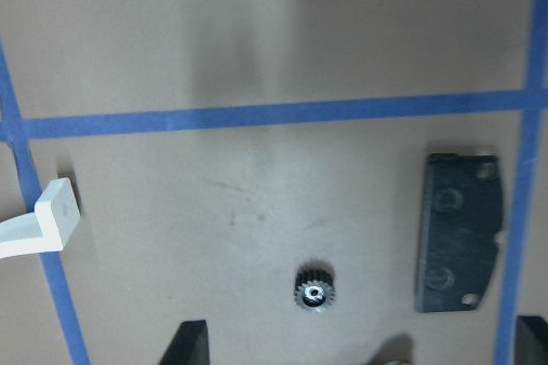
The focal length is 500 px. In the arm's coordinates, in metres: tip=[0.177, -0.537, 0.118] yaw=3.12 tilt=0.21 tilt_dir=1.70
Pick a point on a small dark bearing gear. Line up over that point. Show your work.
Small dark bearing gear: at (315, 293)
Where the gripper would land: (337, 196)
Gap right in the picture ≈ -0.013 m
Gap up in the picture ≈ -0.057 m
Picture right, in the arm's axes = (cos(yaw), sin(yaw)) = (cos(3.12), sin(3.12)) = (-1.000, 0.022)
Picture up, in the arm's axes = (-sin(yaw), cos(yaw)) = (-0.022, -1.000)
Move = gap right × picture right + gap up × picture up = -0.013 × (-1.000, 0.022) + (-0.057) × (-0.022, -1.000) = (0.014, 0.057) m
New position = tip + move = (0.177, -0.537) + (0.014, 0.057) = (0.191, -0.480) m
Distance to move = √(0.014² + 0.057²) = 0.059 m
Already lined up (within 0.02 m)? 0.059 ≥ 0.02, so no
